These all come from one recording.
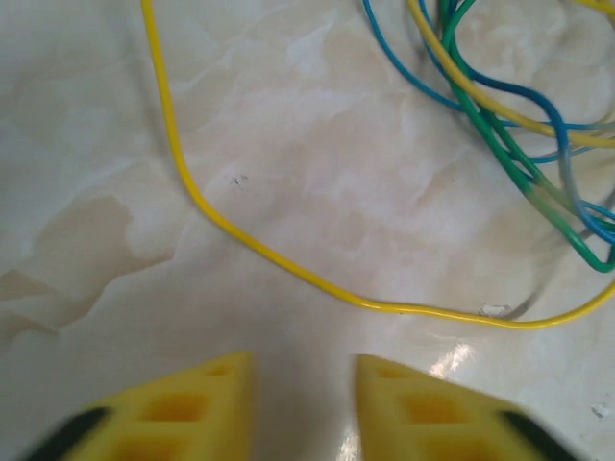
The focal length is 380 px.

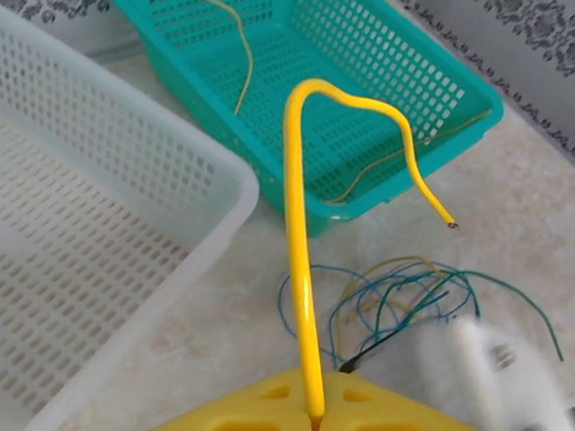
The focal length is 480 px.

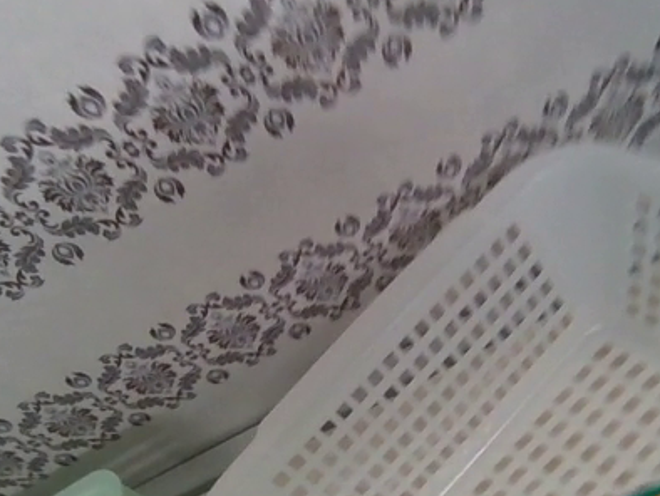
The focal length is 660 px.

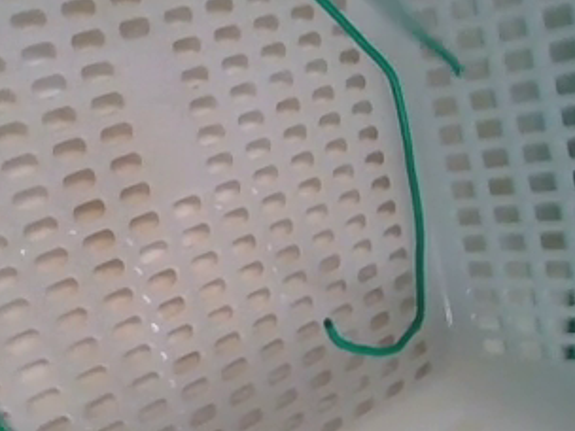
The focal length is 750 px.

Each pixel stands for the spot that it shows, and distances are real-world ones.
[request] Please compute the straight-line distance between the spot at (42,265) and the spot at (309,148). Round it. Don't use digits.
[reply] ten centimetres
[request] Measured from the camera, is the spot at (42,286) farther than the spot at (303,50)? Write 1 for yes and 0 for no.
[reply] 0
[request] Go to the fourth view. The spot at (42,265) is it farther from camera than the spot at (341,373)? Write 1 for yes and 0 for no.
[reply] 0
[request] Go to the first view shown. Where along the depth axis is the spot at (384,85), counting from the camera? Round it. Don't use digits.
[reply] thirteen centimetres
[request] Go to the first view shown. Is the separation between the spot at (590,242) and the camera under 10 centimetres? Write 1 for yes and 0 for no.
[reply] 0
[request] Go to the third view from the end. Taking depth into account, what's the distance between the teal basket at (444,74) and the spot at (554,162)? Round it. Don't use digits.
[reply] twenty-one centimetres
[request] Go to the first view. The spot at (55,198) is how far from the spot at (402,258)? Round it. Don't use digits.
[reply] ten centimetres
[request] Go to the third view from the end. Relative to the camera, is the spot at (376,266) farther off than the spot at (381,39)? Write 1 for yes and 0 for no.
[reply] 0
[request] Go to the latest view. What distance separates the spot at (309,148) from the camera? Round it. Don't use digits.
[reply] twenty-six centimetres
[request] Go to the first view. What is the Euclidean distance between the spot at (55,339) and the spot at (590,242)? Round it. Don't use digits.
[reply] eighteen centimetres
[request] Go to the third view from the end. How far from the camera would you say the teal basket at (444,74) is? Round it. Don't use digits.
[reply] fifty centimetres
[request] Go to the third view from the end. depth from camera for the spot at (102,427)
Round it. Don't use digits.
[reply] thirty-six centimetres
